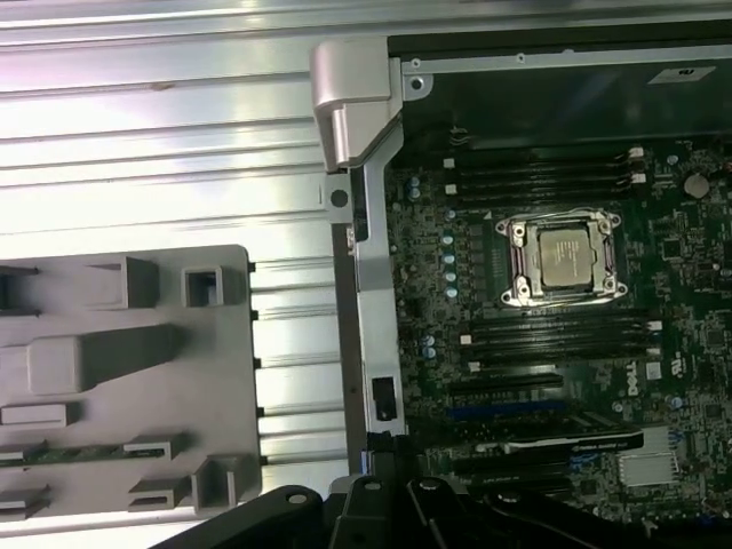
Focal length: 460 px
Measured in 3D, the distance from the processor seen at [563, 257] to the grey fixture plate seen at [138, 344] is 319 mm.
The distance from the camera to the processor seen at [563, 257] is 354 mm.
Straight-line distance, the spot at pixel [494, 358] to the spot at pixel [588, 93]: 196 mm.
The photo places the grey fixture plate seen at [138, 344] at a depth of 306 mm.
As for the spot at pixel [342, 29] and the spot at pixel [593, 442], the farther away is the spot at pixel [342, 29].
The depth at the spot at pixel [713, 468] is 358 mm.
In camera coordinates, the spot at pixel [561, 335] has a depth of 357 mm.
Between the spot at pixel [588, 93] and the spot at pixel [717, 434], the one lying at greater depth is the spot at pixel [717, 434].
